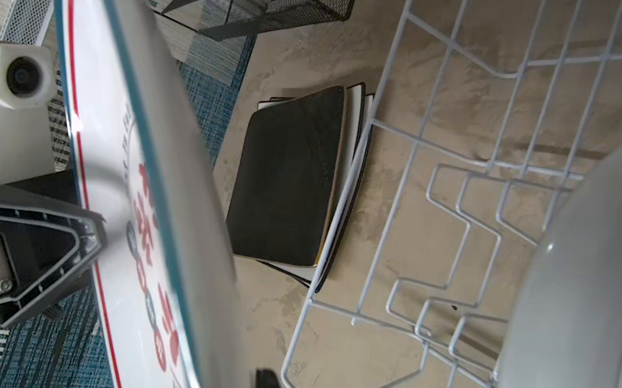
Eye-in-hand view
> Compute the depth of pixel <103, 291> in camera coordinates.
I'd estimate 20.3 cm.
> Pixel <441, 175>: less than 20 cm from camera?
No.
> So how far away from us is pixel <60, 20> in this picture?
Somewhere near 13.9 cm.
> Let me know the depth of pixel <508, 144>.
I'd say 36.1 cm.
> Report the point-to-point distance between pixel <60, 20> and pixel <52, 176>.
Somewhere around 11.2 cm.
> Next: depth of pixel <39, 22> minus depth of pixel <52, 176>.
32.5 cm, approximately.
